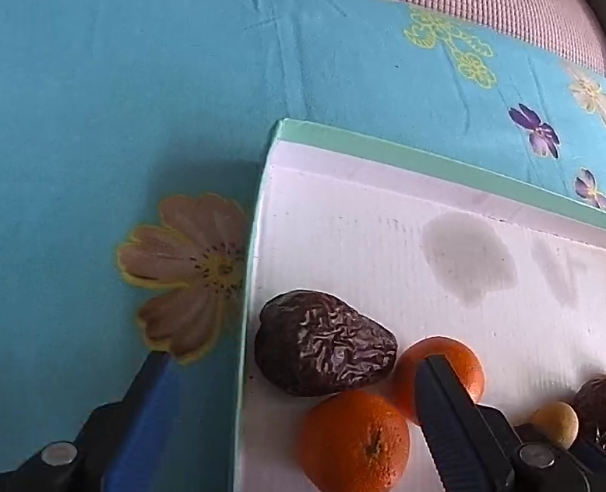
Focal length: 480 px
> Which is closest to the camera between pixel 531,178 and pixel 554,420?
Closer: pixel 554,420
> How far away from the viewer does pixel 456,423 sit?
That's 8.8 cm.
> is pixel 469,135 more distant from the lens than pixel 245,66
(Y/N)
Y
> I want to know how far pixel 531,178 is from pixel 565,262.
The distance is about 5.9 cm.
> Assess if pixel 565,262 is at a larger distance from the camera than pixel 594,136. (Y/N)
N
